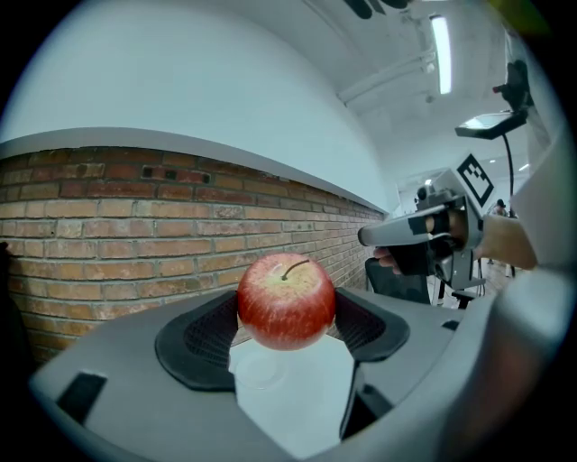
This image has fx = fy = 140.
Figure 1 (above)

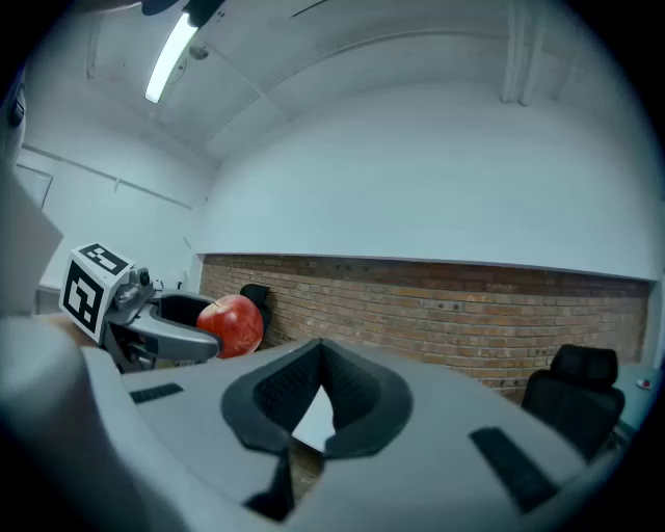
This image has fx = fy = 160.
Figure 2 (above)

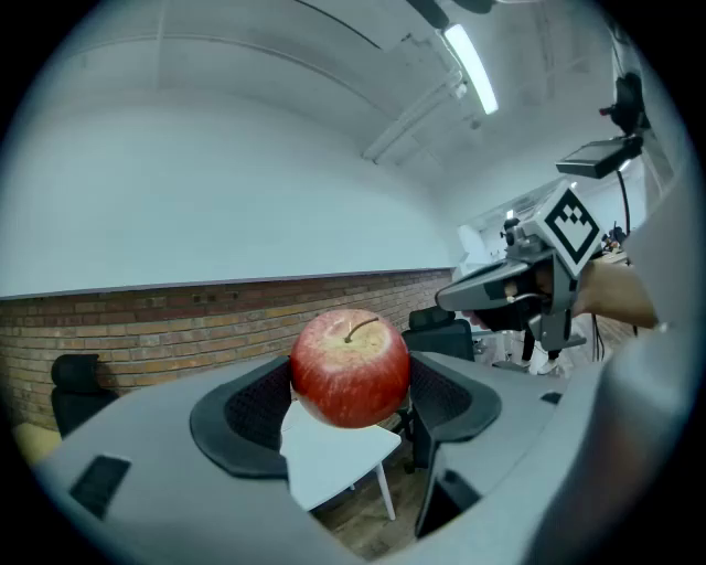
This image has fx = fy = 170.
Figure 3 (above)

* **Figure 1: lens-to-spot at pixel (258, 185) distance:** 54.7 centimetres.
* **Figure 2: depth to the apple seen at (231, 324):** 14.5 centimetres.
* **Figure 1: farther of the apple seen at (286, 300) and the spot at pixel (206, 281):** The spot at pixel (206, 281).
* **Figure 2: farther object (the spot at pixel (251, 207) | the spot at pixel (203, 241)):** The spot at pixel (203, 241).
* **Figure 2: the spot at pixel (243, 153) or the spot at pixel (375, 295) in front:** The spot at pixel (375, 295).
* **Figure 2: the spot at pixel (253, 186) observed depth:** 139.3 centimetres.
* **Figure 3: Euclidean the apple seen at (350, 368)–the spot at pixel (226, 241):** 83.0 centimetres.
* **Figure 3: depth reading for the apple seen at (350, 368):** 7.0 centimetres.
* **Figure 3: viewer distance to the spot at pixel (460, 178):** 234.4 centimetres.
